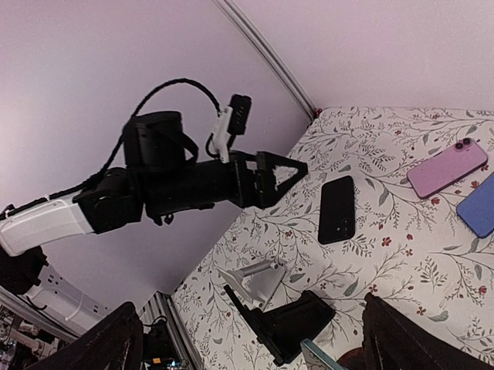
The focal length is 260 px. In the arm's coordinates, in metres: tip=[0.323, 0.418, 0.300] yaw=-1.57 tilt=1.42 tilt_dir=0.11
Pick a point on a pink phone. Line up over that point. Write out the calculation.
Pink phone: at (461, 158)
Where the gripper would land: below the picture
Error right in the picture ≈ 0.238 m
Error up in the picture ≈ 0.252 m
Picture right, in the arm's axes = (cos(yaw), sin(yaw)) = (cos(-1.57), sin(-1.57)) = (0.001, -1.000)
Picture up, in the arm's axes = (-sin(yaw), cos(yaw)) = (1.000, 0.001)
Move = error right × picture right + error up × picture up = 0.238 × (0.001, -1.000) + 0.252 × (1.000, 0.001) = (0.252, -0.238) m
Target = tip + move = (0.323, 0.418) + (0.252, -0.238) = (0.575, 0.180) m
Distance to move = √(0.252² + (-0.238)²) = 0.347 m
Lined up before moving (within 0.02 m)? 0.347 ≥ 0.02, so no
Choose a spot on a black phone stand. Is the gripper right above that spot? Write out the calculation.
Black phone stand: at (290, 325)
Where the gripper would land: below the picture
Error right in the picture ≈ -0.137 m
Error up in the picture ≈ 0.123 m
Picture right, in the arm's axes = (cos(yaw), sin(yaw)) = (cos(-1.57), sin(-1.57)) = (0.001, -1.000)
Picture up, in the arm's axes = (-sin(yaw), cos(yaw)) = (1.000, 0.001)
Move = error right × picture right + error up × picture up = -0.137 × (0.001, -1.000) + 0.123 × (1.000, 0.001) = (0.123, 0.137) m
Target = tip + move = (0.323, 0.418) + (0.123, 0.137) = (0.446, 0.555) m
Distance to move = √(0.123² + 0.137²) = 0.184 m
Lined up (within 0.02 m)? 0.184 ≥ 0.02, so no
